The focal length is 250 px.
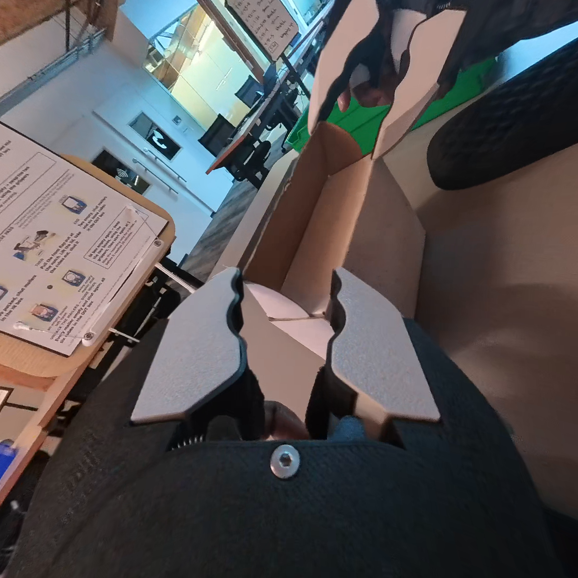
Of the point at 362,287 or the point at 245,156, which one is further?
the point at 245,156

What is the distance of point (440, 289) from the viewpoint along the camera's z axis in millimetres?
212

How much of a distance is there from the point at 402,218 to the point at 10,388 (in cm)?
299.2

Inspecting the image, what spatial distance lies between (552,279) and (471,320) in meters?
0.052

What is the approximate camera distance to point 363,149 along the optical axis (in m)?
0.427

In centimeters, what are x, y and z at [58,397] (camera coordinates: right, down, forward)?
(-118.6, 55.4, 128.6)

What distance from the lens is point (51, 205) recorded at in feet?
1.368

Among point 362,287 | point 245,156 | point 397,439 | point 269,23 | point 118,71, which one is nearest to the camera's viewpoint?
point 397,439

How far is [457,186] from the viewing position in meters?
0.255

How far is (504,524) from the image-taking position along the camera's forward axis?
0.147 ft

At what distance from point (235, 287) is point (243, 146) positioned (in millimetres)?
2908

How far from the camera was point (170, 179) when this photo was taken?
15.356ft

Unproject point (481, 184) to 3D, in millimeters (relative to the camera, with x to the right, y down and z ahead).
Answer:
(185, -102, 243)

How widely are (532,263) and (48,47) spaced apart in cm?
600.6

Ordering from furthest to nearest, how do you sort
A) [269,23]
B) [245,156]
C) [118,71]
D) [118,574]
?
[118,71], [245,156], [269,23], [118,574]

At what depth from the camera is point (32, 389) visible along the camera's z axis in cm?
199.5

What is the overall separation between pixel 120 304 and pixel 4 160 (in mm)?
290

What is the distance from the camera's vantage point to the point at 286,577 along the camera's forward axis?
0.037m

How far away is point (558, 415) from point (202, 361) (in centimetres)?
18.1

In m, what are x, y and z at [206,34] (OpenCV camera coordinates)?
(-1.557, -4.797, 4.690)

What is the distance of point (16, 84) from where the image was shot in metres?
3.289

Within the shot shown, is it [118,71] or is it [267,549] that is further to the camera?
[118,71]
